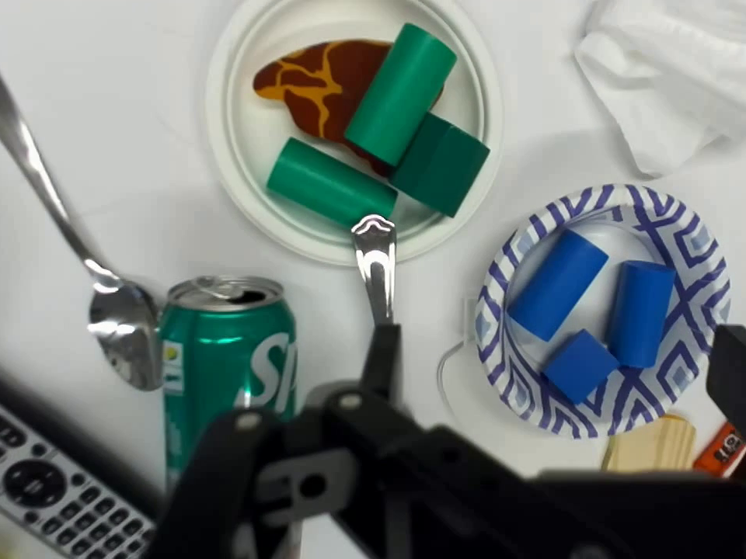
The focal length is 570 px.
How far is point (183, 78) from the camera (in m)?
0.290
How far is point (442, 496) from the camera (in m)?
0.083
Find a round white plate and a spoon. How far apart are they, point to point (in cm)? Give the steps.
Round white plate: pixel (634, 222), depth ~ 34.3 cm
Spoon: pixel (123, 307), depth ~ 30.8 cm
Offset across the image ~ 29.2 cm
Depth offset = 34.3 - 30.8 = 3.5 cm
Straight-line distance = sqrt(offset across the image**2 + depth offset**2) = sqrt(29.2**2 + 3.5**2) = 29.4 cm
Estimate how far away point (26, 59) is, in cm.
27.6
